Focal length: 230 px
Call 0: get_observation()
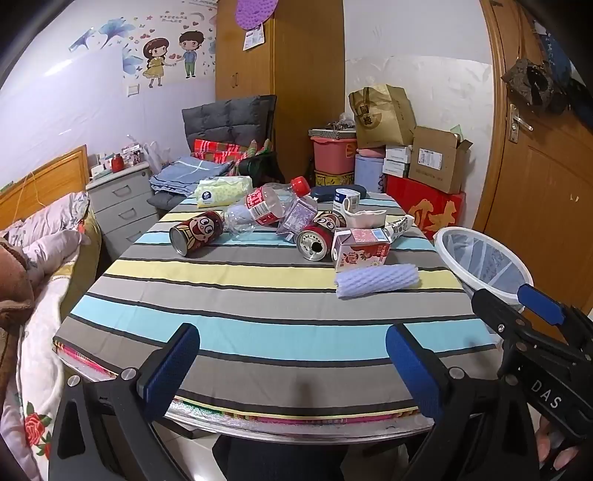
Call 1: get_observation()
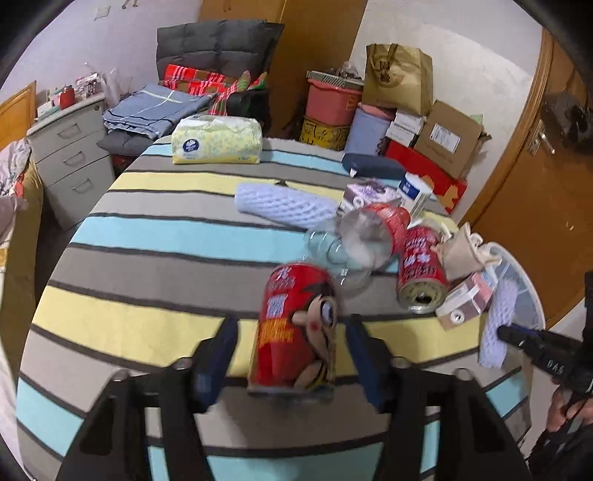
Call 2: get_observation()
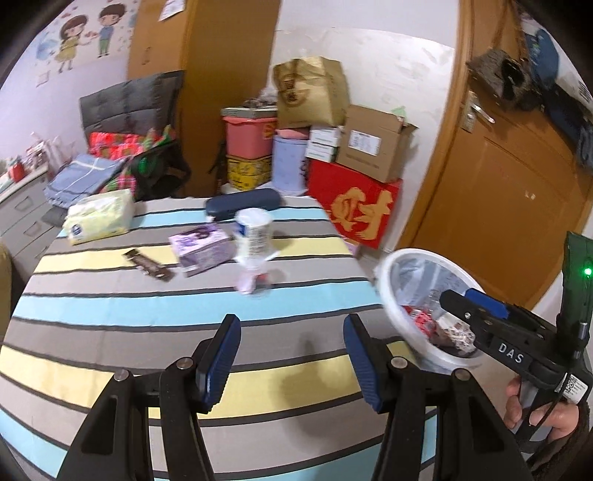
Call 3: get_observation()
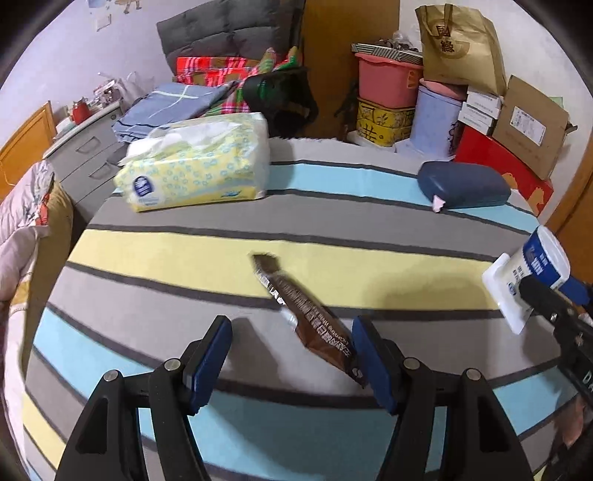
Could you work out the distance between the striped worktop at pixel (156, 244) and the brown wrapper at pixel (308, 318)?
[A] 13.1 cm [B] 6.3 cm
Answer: [A] 13.1 cm
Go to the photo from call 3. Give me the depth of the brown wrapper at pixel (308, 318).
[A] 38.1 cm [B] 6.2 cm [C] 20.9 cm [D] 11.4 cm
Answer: [D] 11.4 cm
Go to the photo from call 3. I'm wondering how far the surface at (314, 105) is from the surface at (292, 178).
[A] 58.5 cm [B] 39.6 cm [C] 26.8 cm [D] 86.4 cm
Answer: [A] 58.5 cm
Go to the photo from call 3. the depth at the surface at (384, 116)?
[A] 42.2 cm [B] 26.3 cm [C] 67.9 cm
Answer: [C] 67.9 cm
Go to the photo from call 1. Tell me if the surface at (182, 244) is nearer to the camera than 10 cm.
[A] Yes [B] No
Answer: [B] No
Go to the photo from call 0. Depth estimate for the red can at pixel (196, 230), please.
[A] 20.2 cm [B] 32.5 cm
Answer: [B] 32.5 cm
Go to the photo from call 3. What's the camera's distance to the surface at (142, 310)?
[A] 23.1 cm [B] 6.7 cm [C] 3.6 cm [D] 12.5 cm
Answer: [D] 12.5 cm
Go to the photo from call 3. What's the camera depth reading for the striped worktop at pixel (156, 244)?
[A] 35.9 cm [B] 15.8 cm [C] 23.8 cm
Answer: [B] 15.8 cm
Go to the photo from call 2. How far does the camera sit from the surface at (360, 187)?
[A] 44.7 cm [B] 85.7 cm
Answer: [B] 85.7 cm
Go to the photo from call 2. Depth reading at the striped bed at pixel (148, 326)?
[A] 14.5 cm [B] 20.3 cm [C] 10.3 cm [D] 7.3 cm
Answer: [B] 20.3 cm
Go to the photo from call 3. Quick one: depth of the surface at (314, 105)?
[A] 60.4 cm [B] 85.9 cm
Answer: [A] 60.4 cm
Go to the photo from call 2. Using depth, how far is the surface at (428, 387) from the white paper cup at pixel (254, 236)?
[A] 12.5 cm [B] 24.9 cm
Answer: [B] 24.9 cm
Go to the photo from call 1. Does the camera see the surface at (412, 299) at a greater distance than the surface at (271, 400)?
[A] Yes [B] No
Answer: [A] Yes
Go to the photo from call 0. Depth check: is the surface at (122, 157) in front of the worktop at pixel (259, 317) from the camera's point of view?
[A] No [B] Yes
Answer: [A] No
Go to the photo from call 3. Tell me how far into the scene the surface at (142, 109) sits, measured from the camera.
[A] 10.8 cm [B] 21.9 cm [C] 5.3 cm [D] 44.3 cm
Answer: [D] 44.3 cm
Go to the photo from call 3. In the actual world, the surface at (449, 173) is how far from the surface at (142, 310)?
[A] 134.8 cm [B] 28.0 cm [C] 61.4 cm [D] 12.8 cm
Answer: [B] 28.0 cm
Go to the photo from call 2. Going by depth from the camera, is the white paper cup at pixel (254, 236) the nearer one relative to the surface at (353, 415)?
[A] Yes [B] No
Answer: [B] No
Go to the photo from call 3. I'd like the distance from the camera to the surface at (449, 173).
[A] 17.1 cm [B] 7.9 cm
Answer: [A] 17.1 cm
